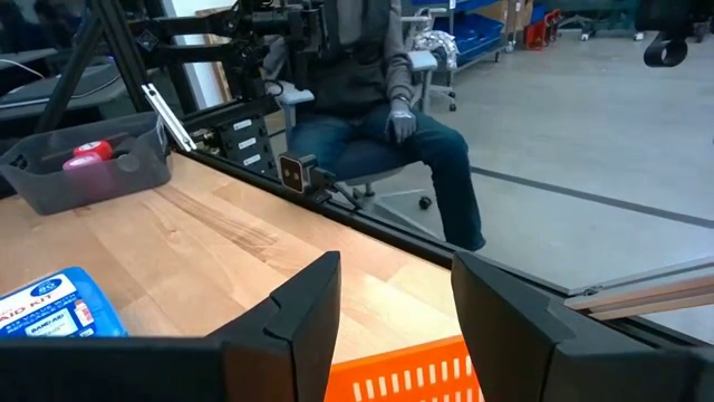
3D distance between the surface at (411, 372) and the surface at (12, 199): 76.6 cm
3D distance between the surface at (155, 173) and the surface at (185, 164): 8.9 cm
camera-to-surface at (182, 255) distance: 42.1 cm
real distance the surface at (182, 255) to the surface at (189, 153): 38.4 cm
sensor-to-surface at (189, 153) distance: 73.8 cm
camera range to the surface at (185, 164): 68.7 cm
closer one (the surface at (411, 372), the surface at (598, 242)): the surface at (411, 372)
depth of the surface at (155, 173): 60.2 cm
